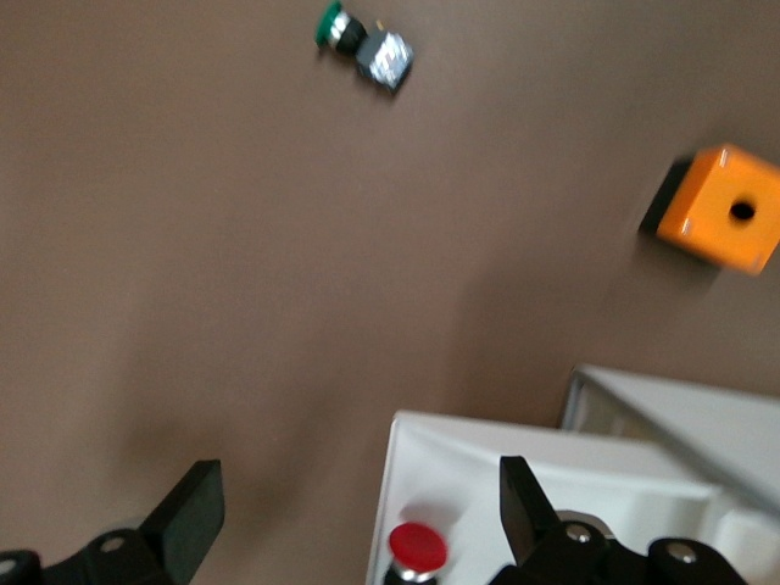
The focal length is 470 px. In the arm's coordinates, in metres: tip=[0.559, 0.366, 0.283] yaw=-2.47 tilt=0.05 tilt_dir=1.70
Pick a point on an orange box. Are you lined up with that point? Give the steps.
Orange box: pixel (722, 216)
Spot straight below the gripper: (386, 309)
Gap right in the image ~ 0.267 m
Gap up in the image ~ 0.084 m
Image right, in the arm's axes = (cos(yaw), sin(yaw)) = (cos(-2.47), sin(-2.47)) = (-0.783, -0.622)
Image up, in the arm's axes = (-sin(yaw), cos(yaw)) = (0.622, -0.783)
Move = gap right * image right + gap up * image up = 0.267 * (-0.783, -0.622) + 0.084 * (0.622, -0.783) = (-0.157, -0.232) m
Goal = tip + move = (0.559, 0.366) + (-0.157, -0.232) = (0.402, 0.134) m
Length of the move = sqrt((-0.157)**2 + (-0.232)**2) = 0.280 m
Lined up (within 0.02 m)? 0.280 >= 0.02, so no
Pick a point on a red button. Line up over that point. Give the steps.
Red button: pixel (418, 549)
Spot straight below the gripper: (386, 309)
Gap right in the image ~ 0.024 m
Gap up in the image ~ -0.127 m
Image right, in the arm's axes = (cos(yaw), sin(yaw)) = (cos(-2.47), sin(-2.47)) = (-0.783, -0.622)
Image up, in the arm's axes = (-sin(yaw), cos(yaw)) = (0.622, -0.783)
Move = gap right * image right + gap up * image up = 0.024 * (-0.783, -0.622) + (-0.127) * (0.622, -0.783) = (-0.098, 0.085) m
Goal = tip + move = (0.559, 0.366) + (-0.098, 0.085) = (0.461, 0.451) m
Length of the move = sqrt((-0.098)**2 + 0.085**2) = 0.130 m
Already lined up (within 0.02 m)? 0.130 >= 0.02, so no
